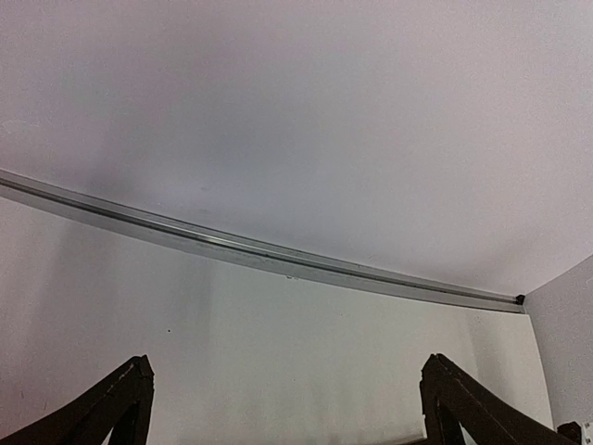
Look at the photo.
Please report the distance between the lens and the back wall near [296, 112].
241mm.
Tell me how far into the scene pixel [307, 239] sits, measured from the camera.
380mm.
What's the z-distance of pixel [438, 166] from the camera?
287mm.
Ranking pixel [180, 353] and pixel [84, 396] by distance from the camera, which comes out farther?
Pixel [180, 353].
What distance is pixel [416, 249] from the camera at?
409mm.
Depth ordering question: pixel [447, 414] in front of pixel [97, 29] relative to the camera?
Yes.
